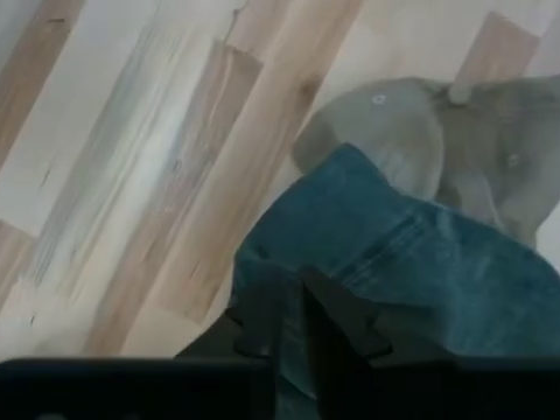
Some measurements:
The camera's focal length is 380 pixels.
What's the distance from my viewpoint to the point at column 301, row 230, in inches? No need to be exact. 8in
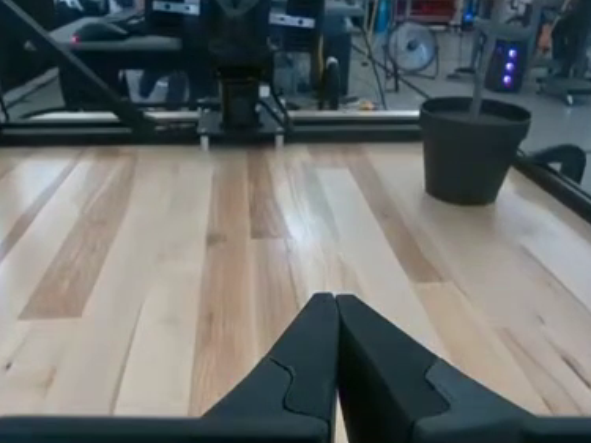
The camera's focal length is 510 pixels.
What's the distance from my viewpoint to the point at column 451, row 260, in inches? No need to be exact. 18in
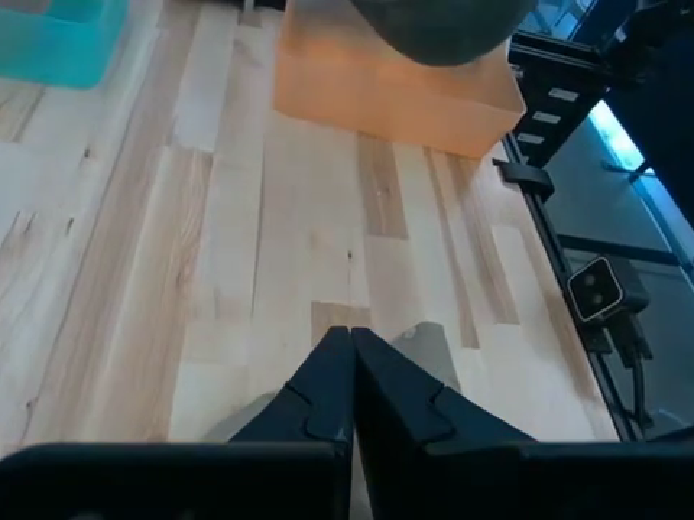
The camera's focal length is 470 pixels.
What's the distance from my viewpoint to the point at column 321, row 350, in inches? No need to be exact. 4in
